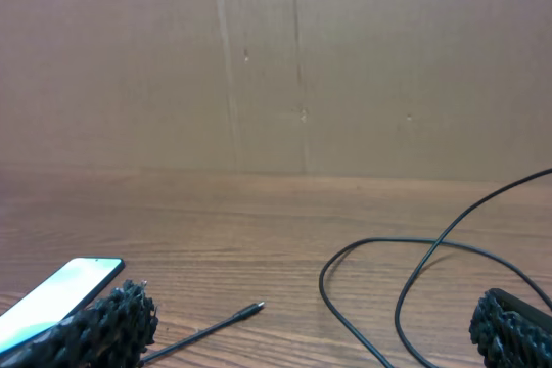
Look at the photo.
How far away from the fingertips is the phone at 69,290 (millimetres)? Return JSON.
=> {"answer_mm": 406}
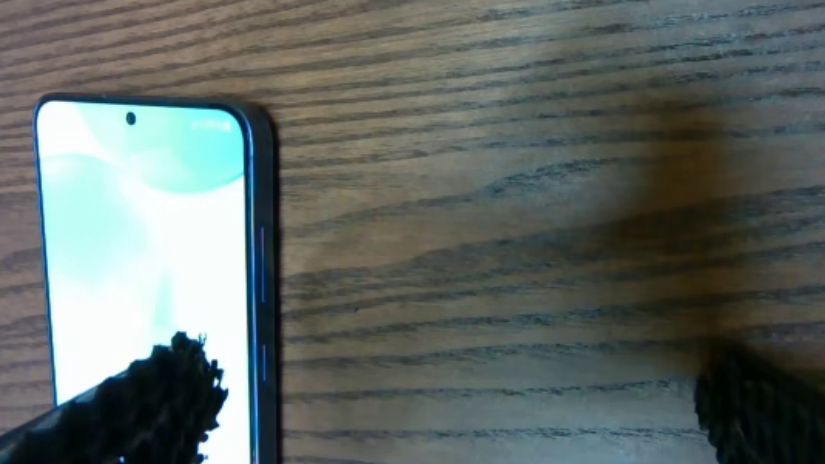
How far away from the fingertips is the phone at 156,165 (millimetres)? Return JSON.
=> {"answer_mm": 93}
